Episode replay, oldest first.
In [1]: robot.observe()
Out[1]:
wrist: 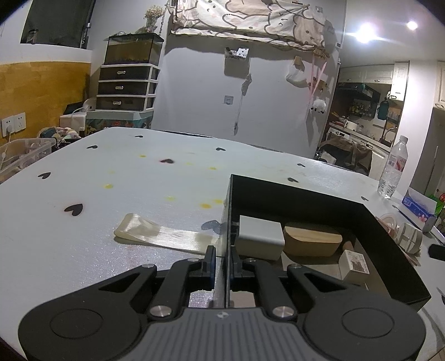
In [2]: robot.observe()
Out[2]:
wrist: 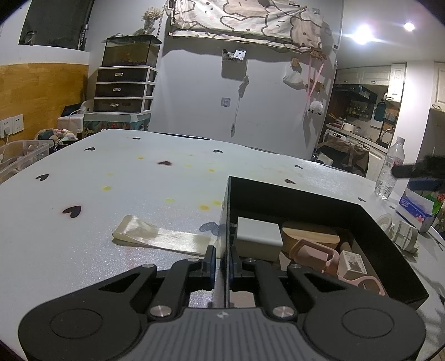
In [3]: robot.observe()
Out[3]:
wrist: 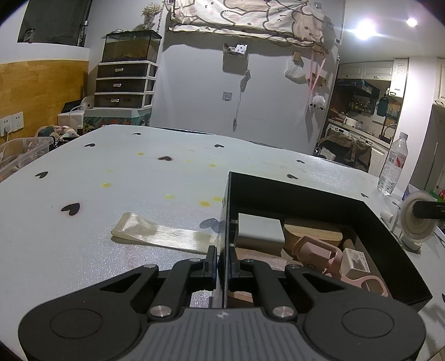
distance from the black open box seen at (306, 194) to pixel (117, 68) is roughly 47 inches
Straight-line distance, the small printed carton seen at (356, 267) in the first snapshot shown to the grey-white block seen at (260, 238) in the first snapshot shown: 5 inches.
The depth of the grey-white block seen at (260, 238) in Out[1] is 8 inches.
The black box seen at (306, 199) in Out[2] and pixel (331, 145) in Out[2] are 49 inches apart.
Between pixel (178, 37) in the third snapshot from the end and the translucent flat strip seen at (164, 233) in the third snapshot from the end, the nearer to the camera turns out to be the translucent flat strip seen at (164, 233) in the third snapshot from the end.
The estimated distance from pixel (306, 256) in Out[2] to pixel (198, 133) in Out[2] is 49 inches.
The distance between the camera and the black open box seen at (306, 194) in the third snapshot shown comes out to 10 inches.
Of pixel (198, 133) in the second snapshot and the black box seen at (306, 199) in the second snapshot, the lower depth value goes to the black box seen at (306, 199) in the second snapshot.
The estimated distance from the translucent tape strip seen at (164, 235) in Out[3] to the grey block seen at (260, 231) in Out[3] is 4 inches.
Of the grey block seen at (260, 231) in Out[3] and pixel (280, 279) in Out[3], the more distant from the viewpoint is the grey block seen at (260, 231) in Out[3].
